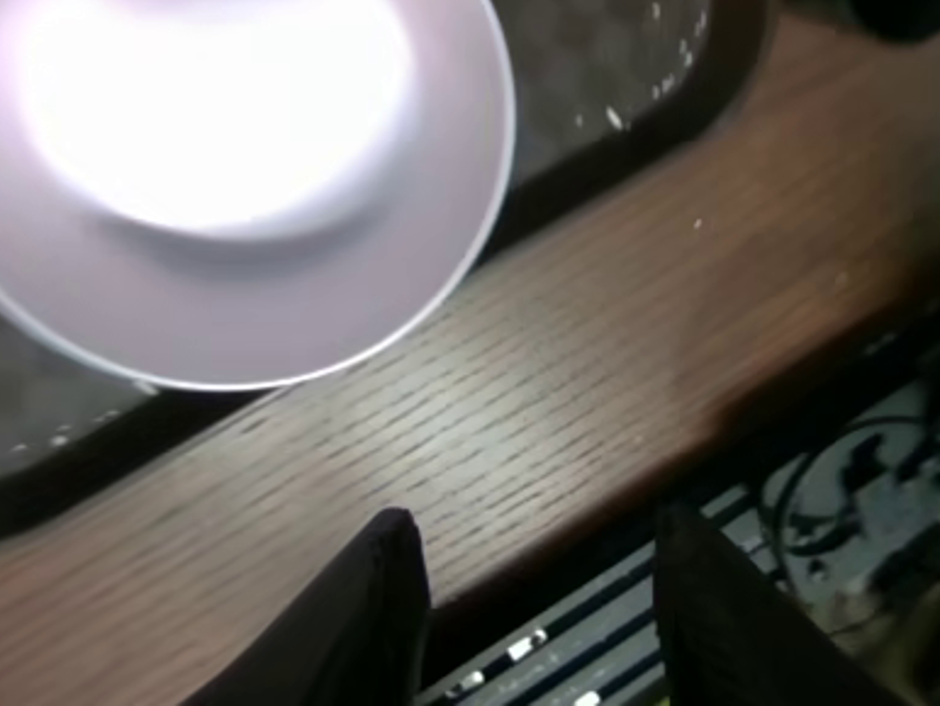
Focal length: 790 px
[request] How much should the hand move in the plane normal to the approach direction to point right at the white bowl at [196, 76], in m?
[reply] Left by 0.079 metres / up by 0.031 metres.
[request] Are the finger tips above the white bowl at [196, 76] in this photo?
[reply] No.
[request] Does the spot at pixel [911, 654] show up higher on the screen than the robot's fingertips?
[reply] No.
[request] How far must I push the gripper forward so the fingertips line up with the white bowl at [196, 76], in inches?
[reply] About 4.7 inches.
